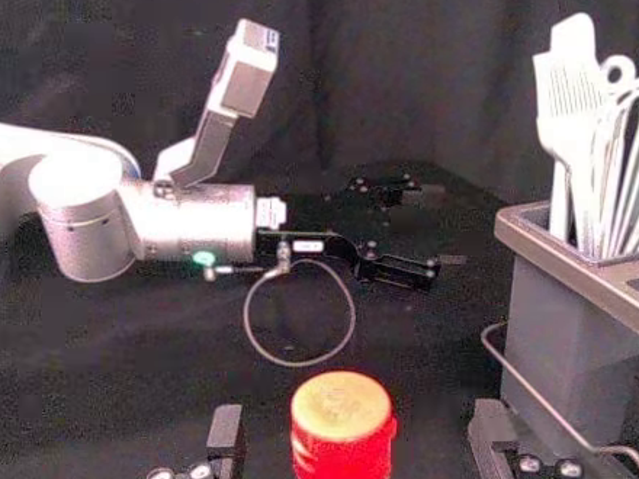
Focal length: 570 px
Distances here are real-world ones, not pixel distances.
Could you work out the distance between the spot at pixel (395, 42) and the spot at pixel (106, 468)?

0.677 m

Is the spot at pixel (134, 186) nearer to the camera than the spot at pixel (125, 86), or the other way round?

The spot at pixel (134, 186)

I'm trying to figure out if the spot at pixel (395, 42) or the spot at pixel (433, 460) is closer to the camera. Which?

The spot at pixel (433, 460)

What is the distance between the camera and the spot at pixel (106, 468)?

0.367 m

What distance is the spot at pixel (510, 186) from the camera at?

0.960 m

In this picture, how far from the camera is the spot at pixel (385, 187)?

0.453 m

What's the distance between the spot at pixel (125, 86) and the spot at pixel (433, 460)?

0.616 m

